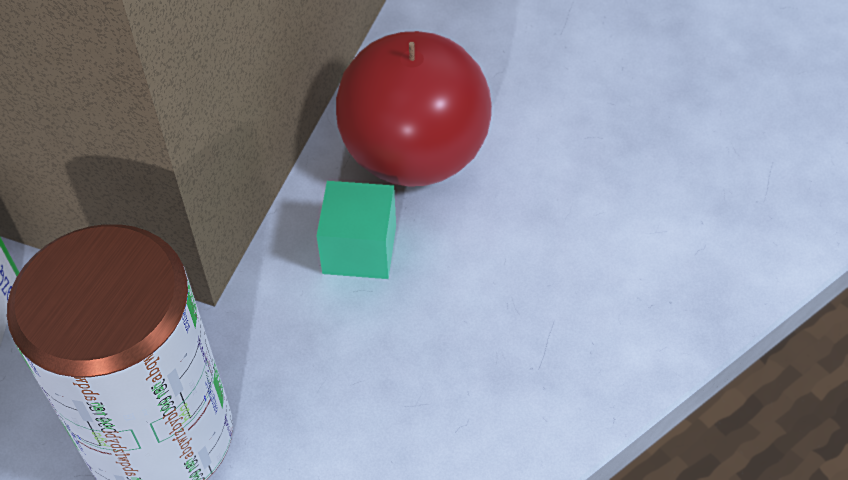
What's the distance to the cube at column 357, row 229 from the camera position?

55.7 cm

Any idea how far the can at column 122, row 354 is from the cube at column 357, row 229?

16.4 cm

What distance separates the can at column 122, row 354 from the camera?

41.9 cm

Which is nearer to us in this shot, the point at column 151, row 225 or the point at column 619, row 18?

The point at column 151, row 225

depth from camera for the point at column 275, row 120

57.8 cm

Can you see whether the point at column 545, row 182 or the point at column 168, row 429 is farther from the camera?

The point at column 545, row 182

